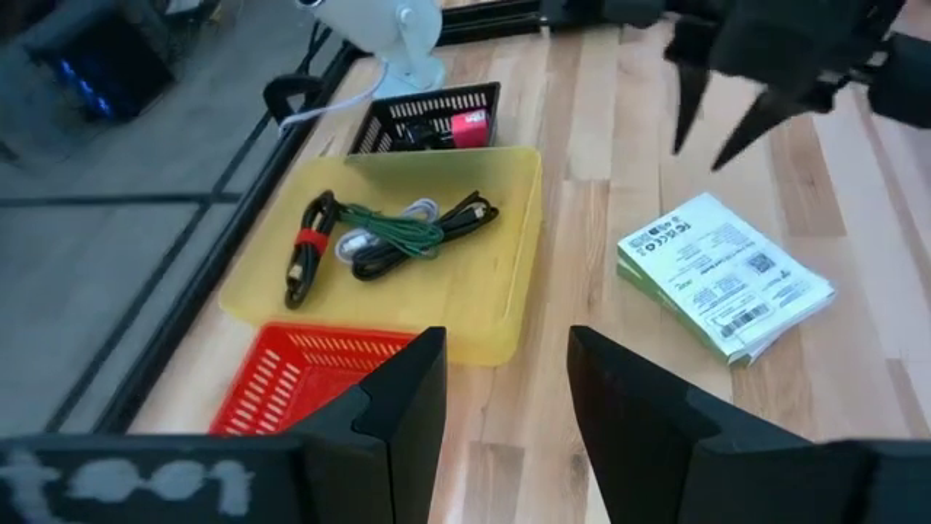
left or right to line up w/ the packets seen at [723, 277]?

right

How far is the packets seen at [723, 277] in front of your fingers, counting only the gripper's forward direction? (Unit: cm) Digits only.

20.9

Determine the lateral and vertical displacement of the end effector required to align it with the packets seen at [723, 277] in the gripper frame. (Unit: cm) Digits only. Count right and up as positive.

[16.7, -6.4]

